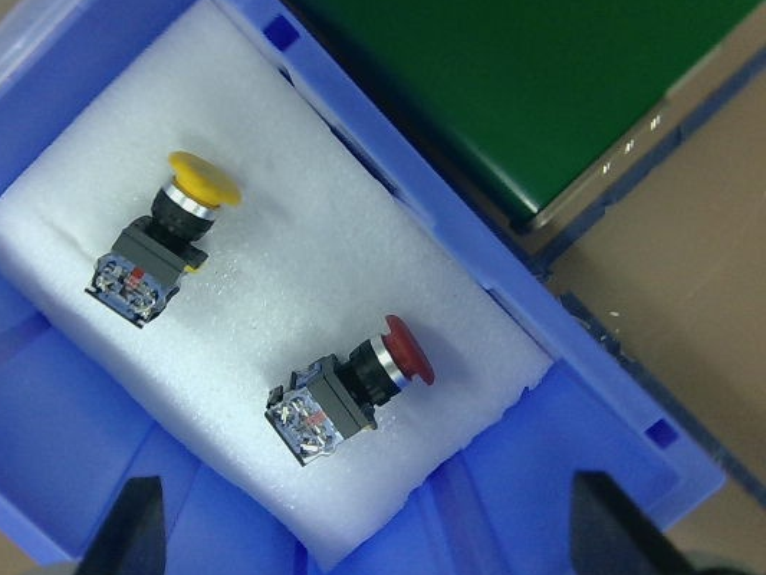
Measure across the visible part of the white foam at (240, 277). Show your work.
True size ≈ 23.3 cm
Opposite edges: (84, 113), (426, 474)
Apparent size = √((426 - 84)² + (474 - 113)²) = 497 px
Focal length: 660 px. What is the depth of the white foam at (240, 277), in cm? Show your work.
Depth = focal length × true size / apparent size = 660 × 23.3 / 497 = 30.9 cm
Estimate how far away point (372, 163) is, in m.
0.24
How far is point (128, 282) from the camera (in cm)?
29.4
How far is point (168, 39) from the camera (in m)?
0.29
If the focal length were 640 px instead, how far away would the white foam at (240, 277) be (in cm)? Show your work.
Depth = focal length × true size / apparent size = 640 × 23.3 / 497 = 30.0 cm
